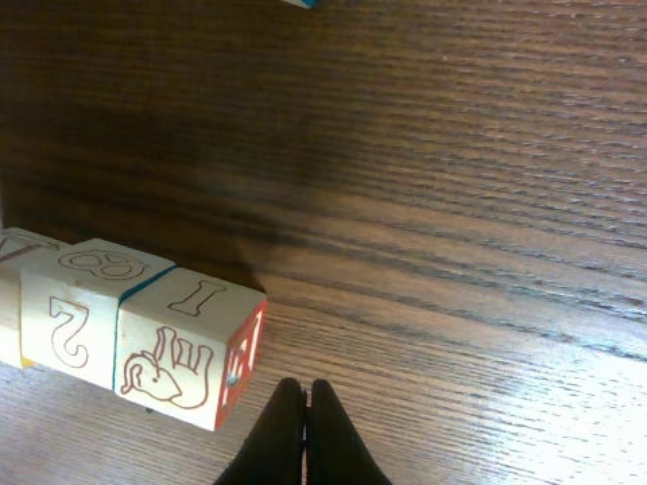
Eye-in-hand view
<question>is point [313, 431] behind point [68, 276] depth-wise</question>
<answer>nope</answer>
<question>Please determine how far apart point [68, 276] and point [386, 251] are. Round it.</question>
<answer>about 8 cm</answer>
<question>What's the distance to point [386, 251] from the camera position? Round it.</question>
<answer>about 12 cm</answer>
<question>distance between point [500, 433] and point [313, 431]? Round it.</question>
<answer>about 8 cm</answer>
<question>Estimate the distance from the camera to point [500, 433]. Round it.</question>
<answer>about 13 cm</answer>
<question>Point [580, 388] is how far from point [626, 324]? Round it.</question>
<answer>about 2 cm</answer>
<question>How far away does point [359, 231] sit from the point where this was shot? Round it.</question>
<answer>about 12 cm</answer>
